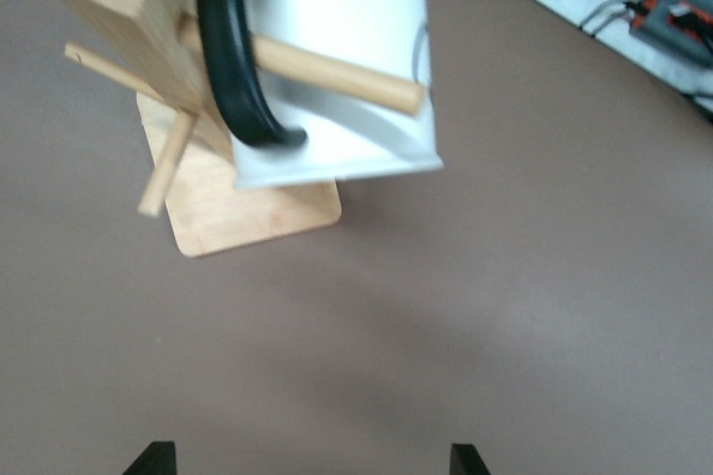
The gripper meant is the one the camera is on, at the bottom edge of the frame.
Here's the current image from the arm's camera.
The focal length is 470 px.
How far apart are the jaw tips and the handle at column 225, row 35?
about 0.140 metres
